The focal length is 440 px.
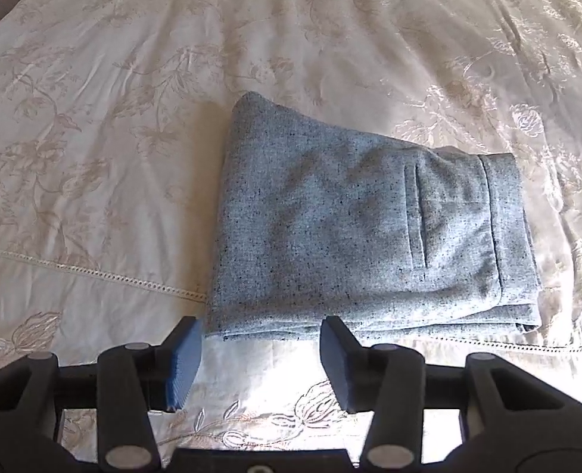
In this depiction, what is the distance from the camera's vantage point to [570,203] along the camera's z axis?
0.439 metres

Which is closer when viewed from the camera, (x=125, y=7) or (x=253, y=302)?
(x=253, y=302)

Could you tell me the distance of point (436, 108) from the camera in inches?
19.91

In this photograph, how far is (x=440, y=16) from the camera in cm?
62.4

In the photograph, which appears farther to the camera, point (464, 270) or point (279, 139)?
point (279, 139)

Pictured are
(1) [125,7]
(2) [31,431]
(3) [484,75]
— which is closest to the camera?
(2) [31,431]

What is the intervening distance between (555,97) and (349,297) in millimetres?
450

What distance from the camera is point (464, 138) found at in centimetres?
48.2

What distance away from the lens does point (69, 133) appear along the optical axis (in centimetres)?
46.9

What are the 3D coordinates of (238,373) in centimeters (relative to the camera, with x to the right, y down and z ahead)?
(-4.1, 10.9, 33.9)

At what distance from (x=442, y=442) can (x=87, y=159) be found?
44.4cm

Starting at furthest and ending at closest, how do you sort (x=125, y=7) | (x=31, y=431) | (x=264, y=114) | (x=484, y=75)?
(x=125, y=7), (x=484, y=75), (x=264, y=114), (x=31, y=431)

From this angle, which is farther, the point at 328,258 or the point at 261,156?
the point at 261,156

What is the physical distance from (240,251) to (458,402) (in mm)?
293

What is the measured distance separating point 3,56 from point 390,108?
59.0 cm

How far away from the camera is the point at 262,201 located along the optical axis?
0.395 m

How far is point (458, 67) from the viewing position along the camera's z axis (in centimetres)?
55.0

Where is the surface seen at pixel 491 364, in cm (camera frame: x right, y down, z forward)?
(4.6, 2.9, 9.2)

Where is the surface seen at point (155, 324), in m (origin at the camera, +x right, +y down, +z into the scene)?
(-0.115, 0.075, 0.360)

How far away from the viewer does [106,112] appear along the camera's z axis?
0.489 m

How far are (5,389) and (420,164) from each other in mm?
403

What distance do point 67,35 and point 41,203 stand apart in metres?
0.332

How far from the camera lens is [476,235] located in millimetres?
379
